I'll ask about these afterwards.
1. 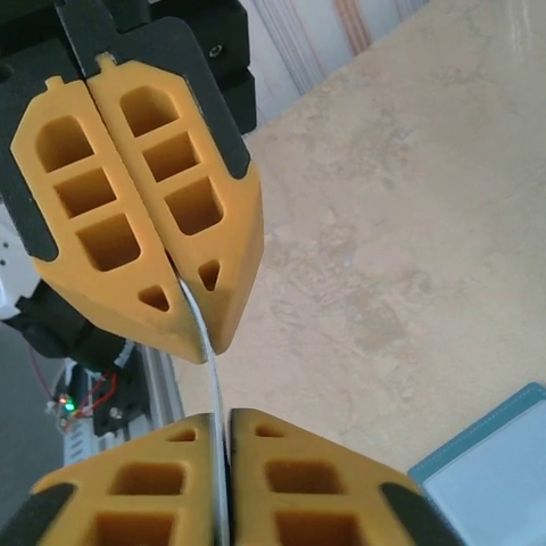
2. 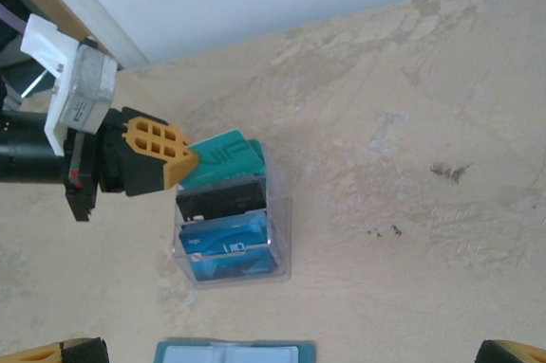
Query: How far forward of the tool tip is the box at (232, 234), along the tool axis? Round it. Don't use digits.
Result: nine inches
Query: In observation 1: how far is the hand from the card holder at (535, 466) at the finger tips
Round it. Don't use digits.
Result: ten inches
